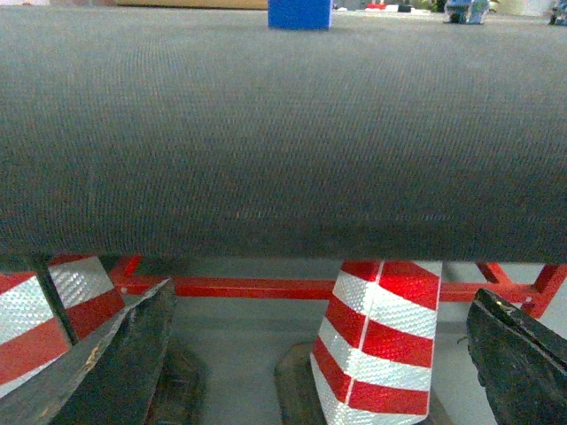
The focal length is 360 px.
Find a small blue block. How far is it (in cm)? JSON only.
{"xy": [304, 18], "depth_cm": 24.8}
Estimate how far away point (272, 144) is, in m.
0.127
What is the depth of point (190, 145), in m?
0.126
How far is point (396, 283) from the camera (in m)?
0.541
